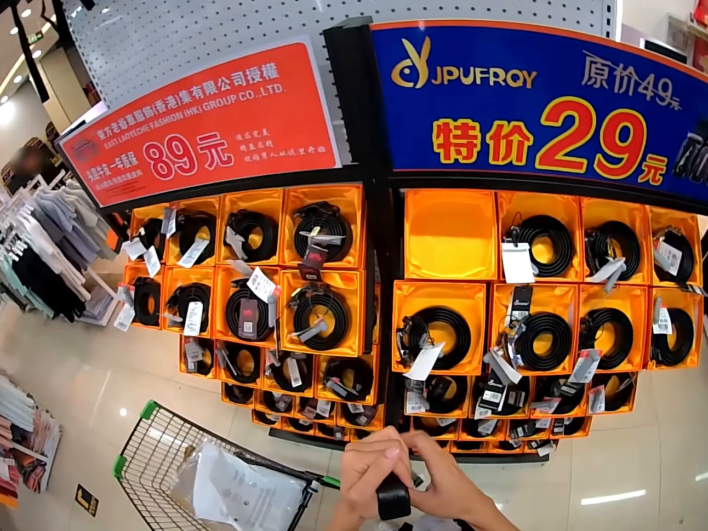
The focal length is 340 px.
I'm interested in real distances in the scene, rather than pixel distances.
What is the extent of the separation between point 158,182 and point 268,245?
0.261 metres

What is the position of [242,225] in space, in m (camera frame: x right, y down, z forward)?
(-0.216, -0.079, 0.626)

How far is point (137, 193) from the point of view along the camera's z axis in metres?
0.589

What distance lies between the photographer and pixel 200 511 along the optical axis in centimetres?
89.1

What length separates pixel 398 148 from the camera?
0.425 metres

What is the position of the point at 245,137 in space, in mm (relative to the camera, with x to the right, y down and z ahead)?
(-164, -197, 467)

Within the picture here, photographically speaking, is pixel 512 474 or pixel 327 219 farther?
pixel 512 474

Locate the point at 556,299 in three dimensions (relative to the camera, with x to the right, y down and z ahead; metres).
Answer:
(0.342, 0.052, 0.490)

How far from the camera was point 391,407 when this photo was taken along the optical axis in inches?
47.61

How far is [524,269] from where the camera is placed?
1.524 ft

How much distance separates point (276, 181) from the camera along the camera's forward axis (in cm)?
55.4

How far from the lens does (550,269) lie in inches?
18.79

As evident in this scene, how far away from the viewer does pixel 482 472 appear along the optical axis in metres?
1.269

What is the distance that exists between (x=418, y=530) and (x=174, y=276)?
738mm

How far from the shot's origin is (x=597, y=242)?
45.8cm

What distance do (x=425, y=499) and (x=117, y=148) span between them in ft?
2.502

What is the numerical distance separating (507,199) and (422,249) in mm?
172

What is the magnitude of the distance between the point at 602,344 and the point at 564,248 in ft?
0.623

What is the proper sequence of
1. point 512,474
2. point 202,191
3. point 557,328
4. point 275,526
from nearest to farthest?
point 557,328 < point 202,191 < point 275,526 < point 512,474

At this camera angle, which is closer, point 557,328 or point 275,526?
point 557,328

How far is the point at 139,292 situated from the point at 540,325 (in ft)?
2.825

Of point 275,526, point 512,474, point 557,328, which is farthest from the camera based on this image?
point 512,474

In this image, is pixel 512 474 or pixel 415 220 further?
pixel 512 474
